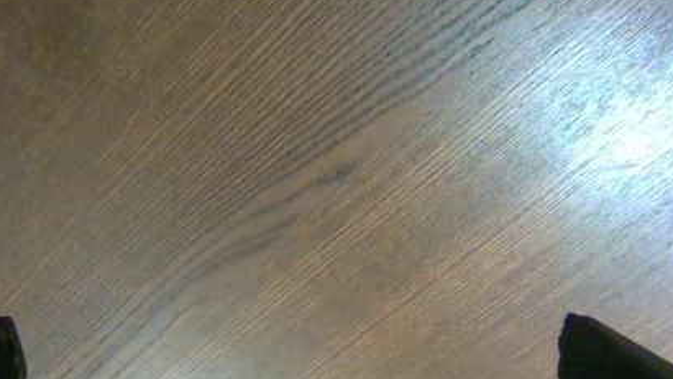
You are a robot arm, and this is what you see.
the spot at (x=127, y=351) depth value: 268 mm
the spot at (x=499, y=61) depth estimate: 221 mm
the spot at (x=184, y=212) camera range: 236 mm
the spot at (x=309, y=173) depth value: 234 mm
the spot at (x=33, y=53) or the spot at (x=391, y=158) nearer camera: The spot at (x=33, y=53)
